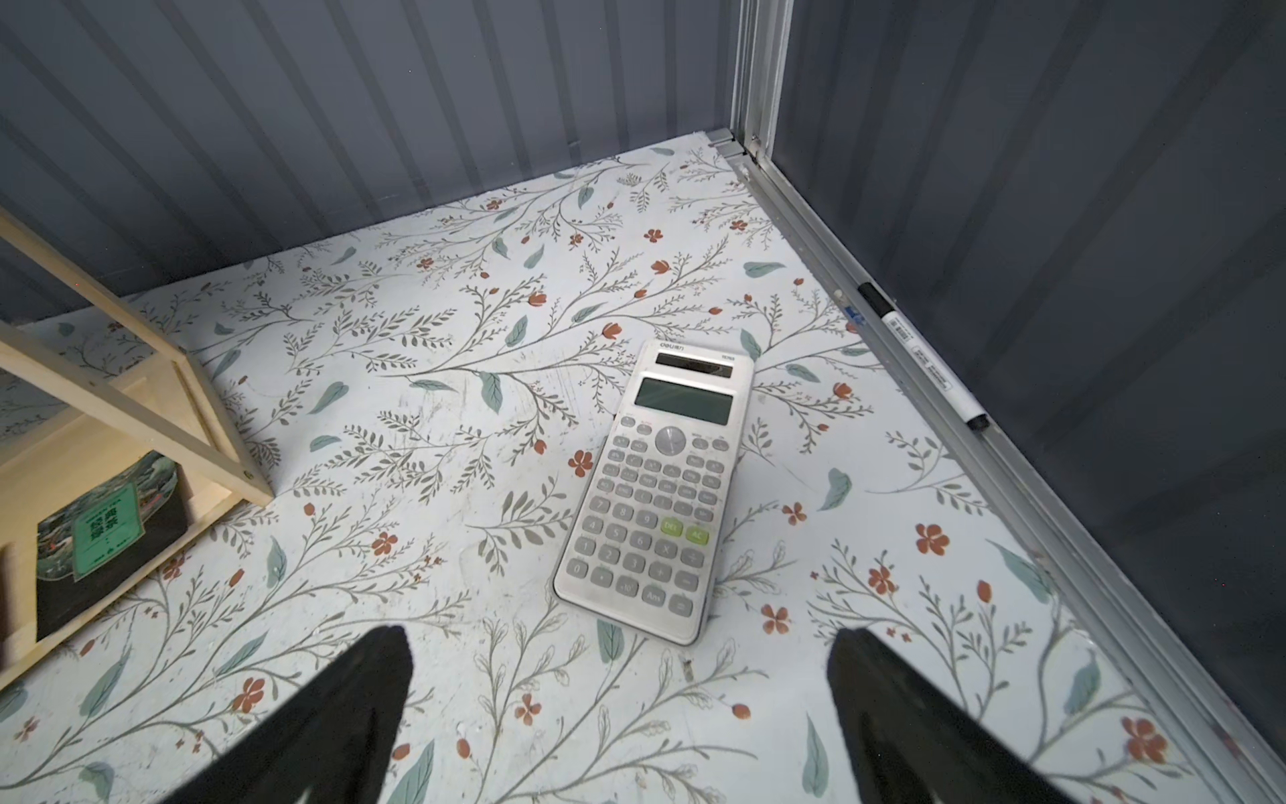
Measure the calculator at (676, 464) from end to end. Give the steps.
Real span: about 17.8 cm
Edge pixels: (620, 623), (717, 349)
Apparent span = sqrt((717 - 620)^2 + (623 - 349)^2) = 291 px
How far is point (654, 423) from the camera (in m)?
0.29
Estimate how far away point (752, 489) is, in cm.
27.0
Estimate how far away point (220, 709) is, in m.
0.24
